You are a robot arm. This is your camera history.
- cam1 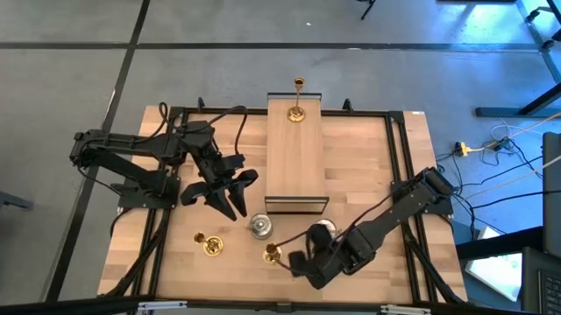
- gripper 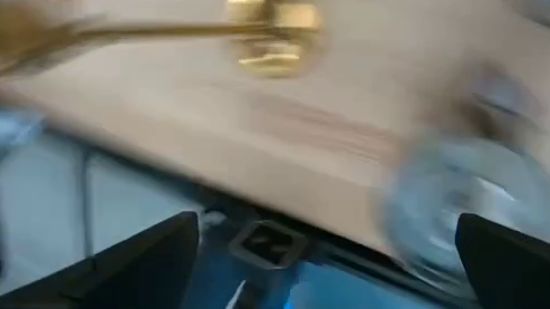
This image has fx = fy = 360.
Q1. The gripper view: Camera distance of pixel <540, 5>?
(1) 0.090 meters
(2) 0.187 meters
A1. 2

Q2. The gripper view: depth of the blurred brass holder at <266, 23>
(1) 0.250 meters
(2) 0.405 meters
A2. 1

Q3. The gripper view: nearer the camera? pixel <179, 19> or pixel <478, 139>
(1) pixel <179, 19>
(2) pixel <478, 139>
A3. 2

